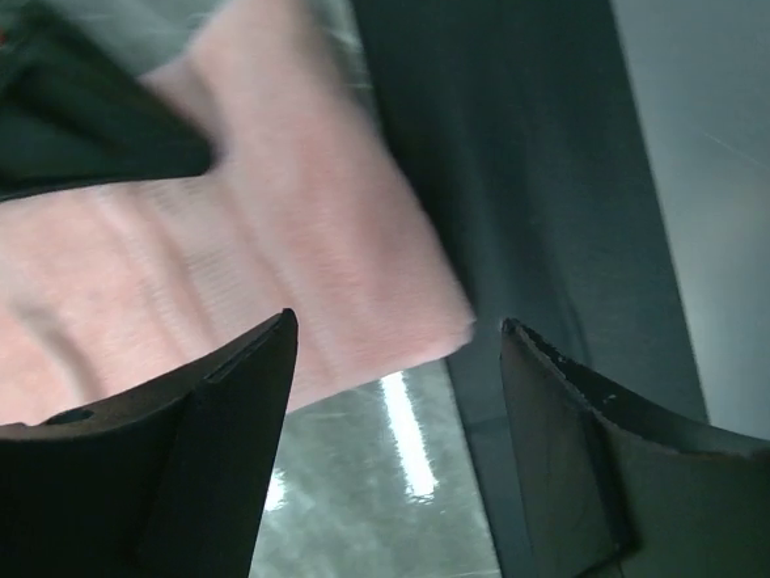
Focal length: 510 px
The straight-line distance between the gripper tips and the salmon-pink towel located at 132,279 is 6.6 inches.
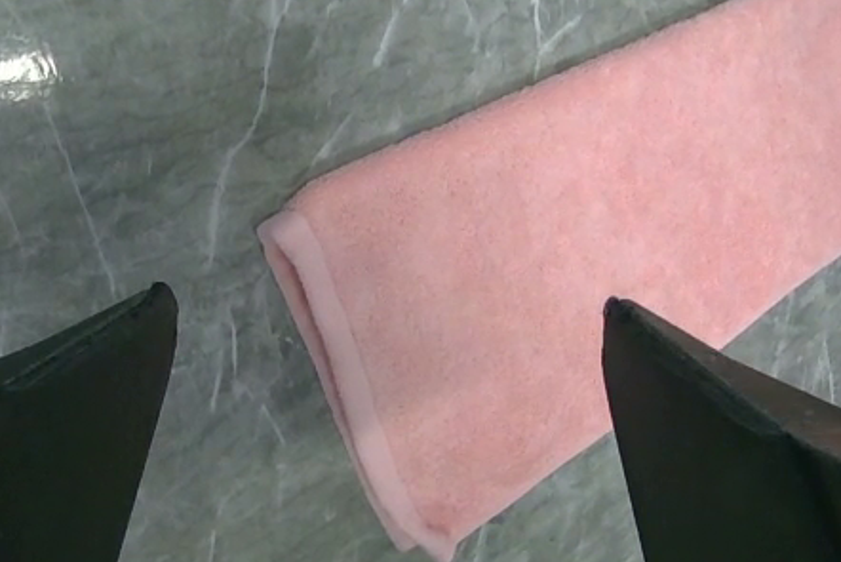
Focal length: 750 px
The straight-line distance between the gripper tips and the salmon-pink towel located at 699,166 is 11.0 inches.
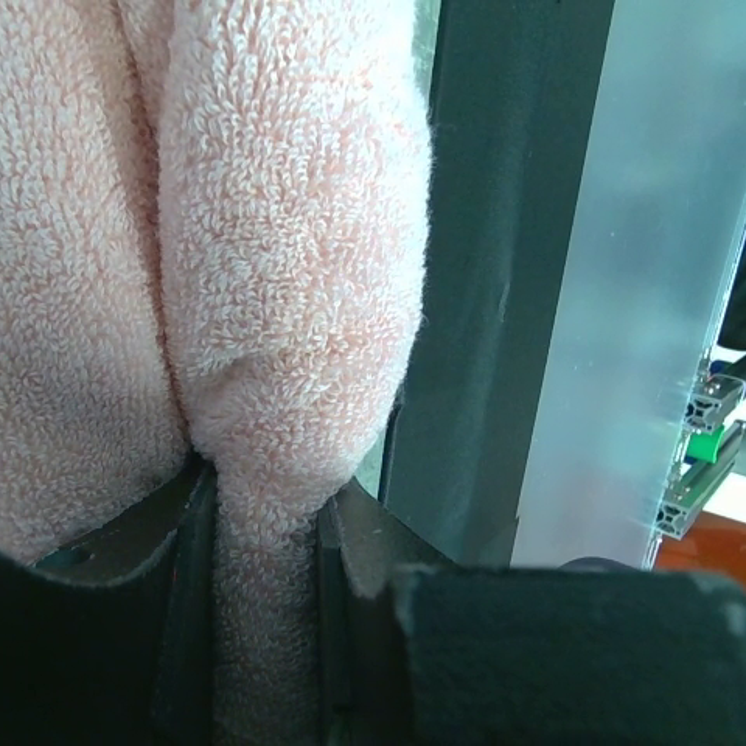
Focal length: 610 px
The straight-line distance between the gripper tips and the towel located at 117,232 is 2.7 inches.
